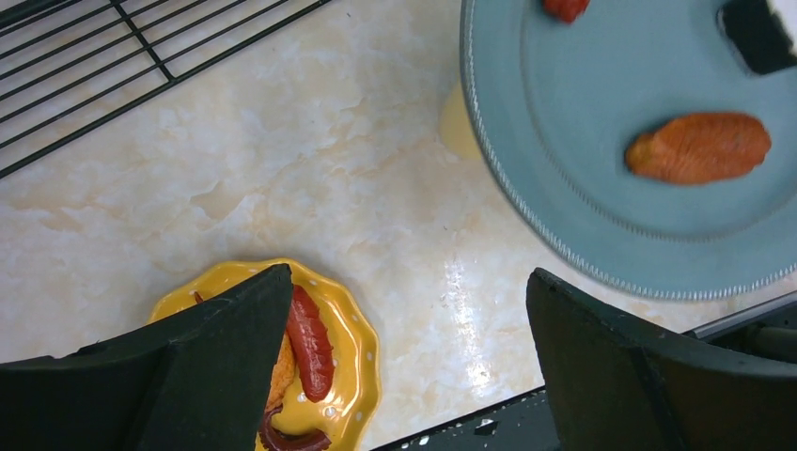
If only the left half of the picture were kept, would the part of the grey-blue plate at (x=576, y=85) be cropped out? yes
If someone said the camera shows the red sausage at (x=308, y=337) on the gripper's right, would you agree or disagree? disagree
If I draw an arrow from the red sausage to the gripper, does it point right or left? right
